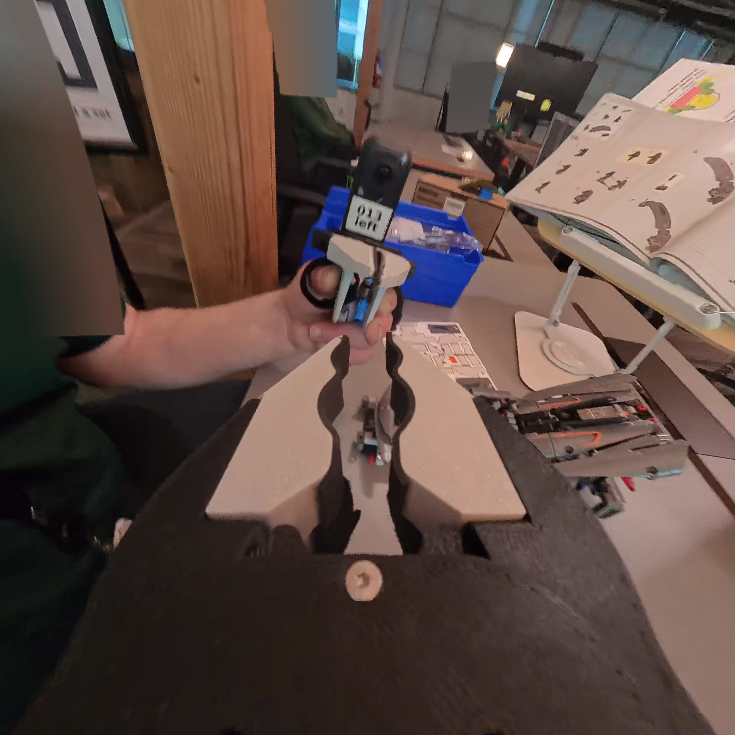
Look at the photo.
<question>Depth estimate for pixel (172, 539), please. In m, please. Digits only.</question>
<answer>0.058</answer>
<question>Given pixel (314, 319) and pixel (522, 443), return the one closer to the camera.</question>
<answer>pixel (522, 443)</answer>
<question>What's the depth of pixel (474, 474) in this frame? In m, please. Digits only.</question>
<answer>0.071</answer>
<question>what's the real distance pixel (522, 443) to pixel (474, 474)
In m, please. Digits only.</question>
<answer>0.018</answer>
